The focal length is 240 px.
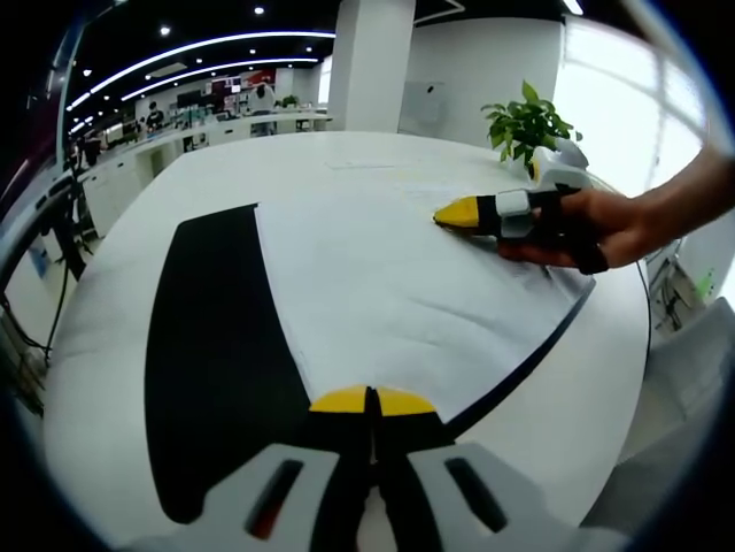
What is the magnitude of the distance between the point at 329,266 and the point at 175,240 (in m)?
0.20

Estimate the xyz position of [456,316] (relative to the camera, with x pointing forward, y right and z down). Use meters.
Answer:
(0.163, 0.061, 0.029)

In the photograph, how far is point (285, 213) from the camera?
26.8 centimetres

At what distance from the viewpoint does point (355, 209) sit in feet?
0.92

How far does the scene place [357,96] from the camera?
2190 millimetres

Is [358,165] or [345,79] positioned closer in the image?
[358,165]

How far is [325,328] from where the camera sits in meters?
0.15

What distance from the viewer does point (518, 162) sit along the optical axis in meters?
0.68

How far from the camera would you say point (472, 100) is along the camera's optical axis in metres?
2.11

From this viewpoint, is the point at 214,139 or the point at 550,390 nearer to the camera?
the point at 550,390

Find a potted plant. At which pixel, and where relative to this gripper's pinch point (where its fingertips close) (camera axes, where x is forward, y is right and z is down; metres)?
(528,125), offset (0.476, 0.553, -0.584)

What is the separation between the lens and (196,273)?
0.18 metres

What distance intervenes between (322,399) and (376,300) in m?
0.09

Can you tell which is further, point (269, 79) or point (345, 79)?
point (269, 79)

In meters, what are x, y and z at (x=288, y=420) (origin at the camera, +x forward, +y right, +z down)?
(0.104, -0.042, 0.075)

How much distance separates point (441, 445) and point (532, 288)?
18.9 cm

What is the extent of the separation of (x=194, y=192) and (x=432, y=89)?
11.098ft

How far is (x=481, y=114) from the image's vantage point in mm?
2107
